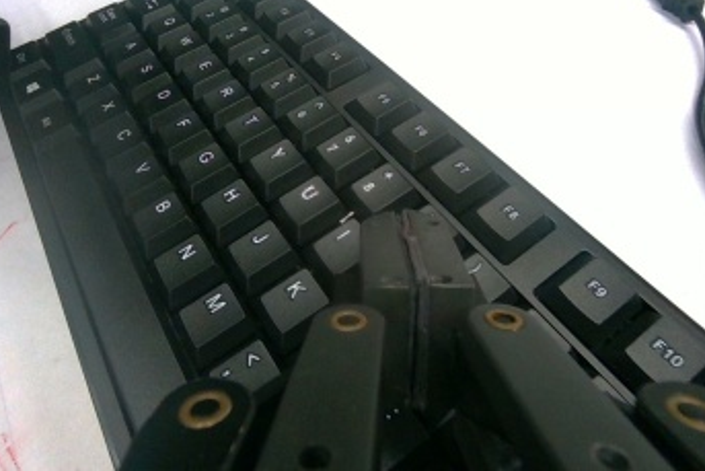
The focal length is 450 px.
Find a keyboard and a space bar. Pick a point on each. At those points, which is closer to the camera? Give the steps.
Keyboard: pixel (218, 134), depth: about 15.1 cm
Space bar: pixel (134, 344), depth: about 11.3 cm
Comparison: 11.3 < 15.1
Answer: space bar
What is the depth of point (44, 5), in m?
0.24
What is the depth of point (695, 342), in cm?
9.8
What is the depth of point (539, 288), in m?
0.11
